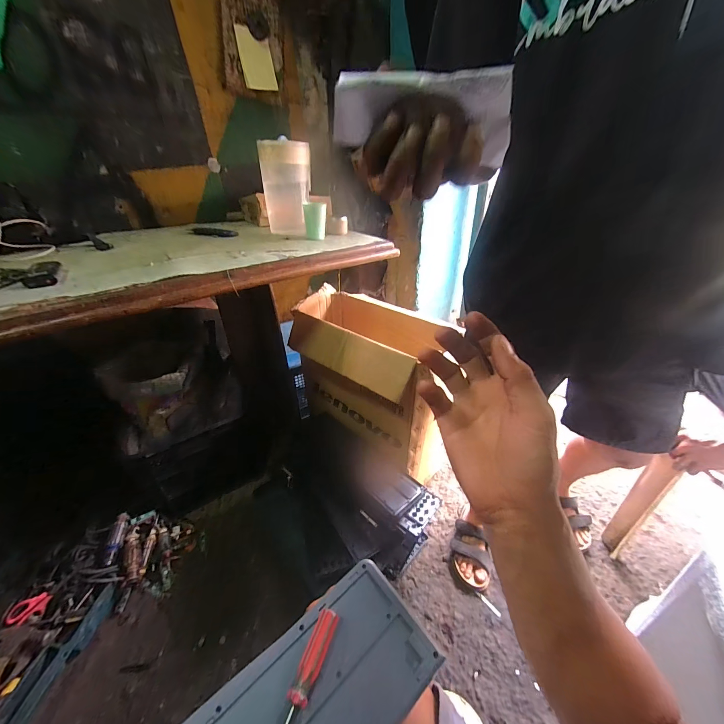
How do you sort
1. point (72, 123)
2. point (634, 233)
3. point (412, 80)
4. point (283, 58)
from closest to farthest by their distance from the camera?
point (412, 80)
point (634, 233)
point (72, 123)
point (283, 58)

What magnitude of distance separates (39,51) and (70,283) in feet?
1.862

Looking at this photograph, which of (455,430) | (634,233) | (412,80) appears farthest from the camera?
(634,233)

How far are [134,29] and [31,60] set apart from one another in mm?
246

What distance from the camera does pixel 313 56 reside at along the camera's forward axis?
40.01 inches

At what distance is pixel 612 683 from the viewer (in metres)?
0.235

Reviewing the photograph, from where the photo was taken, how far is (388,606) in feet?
1.350

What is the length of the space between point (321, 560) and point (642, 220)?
2.957 ft

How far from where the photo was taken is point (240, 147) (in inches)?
40.80

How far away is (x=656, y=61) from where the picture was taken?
298 mm

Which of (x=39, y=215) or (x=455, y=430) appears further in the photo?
(x=39, y=215)

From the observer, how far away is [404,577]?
0.832 m

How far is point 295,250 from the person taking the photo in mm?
774

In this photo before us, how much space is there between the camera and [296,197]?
0.877 meters

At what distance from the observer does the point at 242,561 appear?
2.885 feet

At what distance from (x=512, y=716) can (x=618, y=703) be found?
57.6cm

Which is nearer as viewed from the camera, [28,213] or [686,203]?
[686,203]

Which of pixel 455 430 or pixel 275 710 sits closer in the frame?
pixel 455 430

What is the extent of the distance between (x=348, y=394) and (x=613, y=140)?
0.795 meters

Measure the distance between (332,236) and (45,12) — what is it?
745 millimetres

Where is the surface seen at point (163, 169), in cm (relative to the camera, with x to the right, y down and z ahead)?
(-59.8, -58.0, 94.4)

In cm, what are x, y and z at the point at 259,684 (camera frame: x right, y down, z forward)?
(-11.3, 35.7, 34.7)

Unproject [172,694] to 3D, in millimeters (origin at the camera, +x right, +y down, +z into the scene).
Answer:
(-388, 680, 641)
